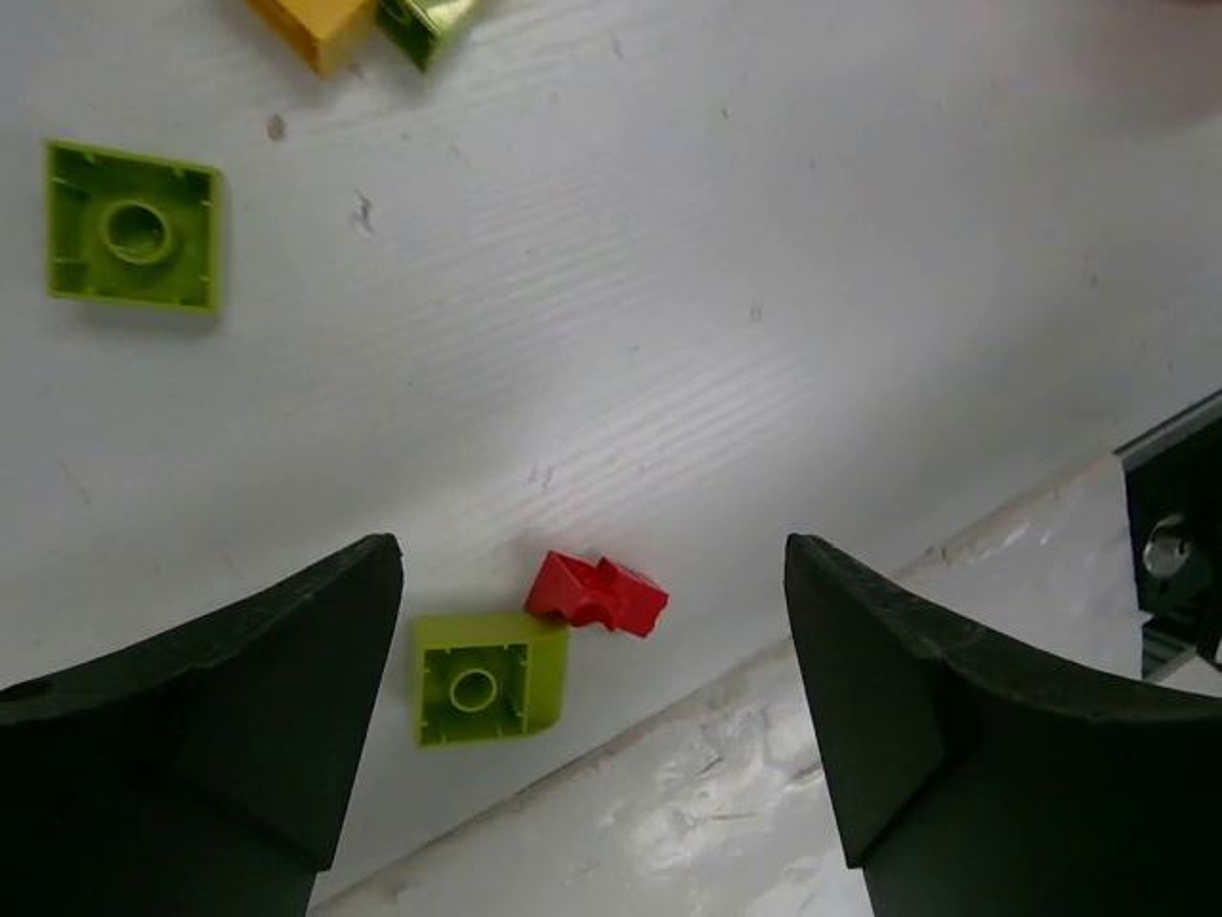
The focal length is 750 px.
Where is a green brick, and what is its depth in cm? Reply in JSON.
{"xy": [134, 220], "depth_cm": 16.0}
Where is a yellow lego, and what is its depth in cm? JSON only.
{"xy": [325, 29], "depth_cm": 15.4}
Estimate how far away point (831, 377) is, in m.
0.253
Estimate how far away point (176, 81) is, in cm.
17.2
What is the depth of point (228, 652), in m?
0.088
